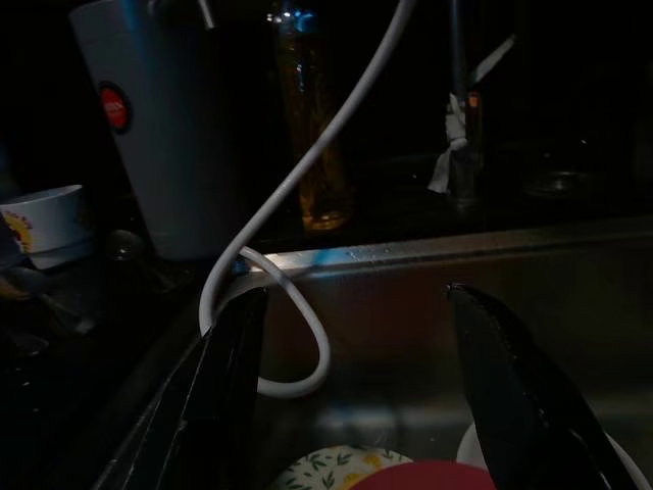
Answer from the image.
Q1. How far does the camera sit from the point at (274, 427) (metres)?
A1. 0.429 metres

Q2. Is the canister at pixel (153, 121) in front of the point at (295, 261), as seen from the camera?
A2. yes

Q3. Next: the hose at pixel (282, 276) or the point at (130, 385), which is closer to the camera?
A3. the point at (130, 385)

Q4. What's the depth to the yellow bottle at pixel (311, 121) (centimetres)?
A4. 42.0 centimetres

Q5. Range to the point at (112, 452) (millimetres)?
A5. 237 millimetres

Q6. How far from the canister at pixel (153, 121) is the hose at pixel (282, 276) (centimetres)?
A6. 18.7 centimetres

